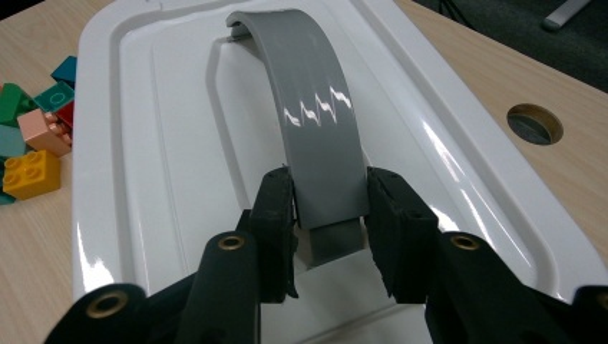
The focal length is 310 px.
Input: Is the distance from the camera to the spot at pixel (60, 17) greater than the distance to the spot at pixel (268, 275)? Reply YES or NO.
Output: YES
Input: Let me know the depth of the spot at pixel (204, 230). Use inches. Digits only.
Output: 7.2
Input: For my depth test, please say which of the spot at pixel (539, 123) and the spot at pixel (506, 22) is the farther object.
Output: spot at pixel (506, 22)
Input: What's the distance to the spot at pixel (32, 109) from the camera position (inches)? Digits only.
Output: 11.3
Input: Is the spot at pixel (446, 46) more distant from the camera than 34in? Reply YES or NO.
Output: NO
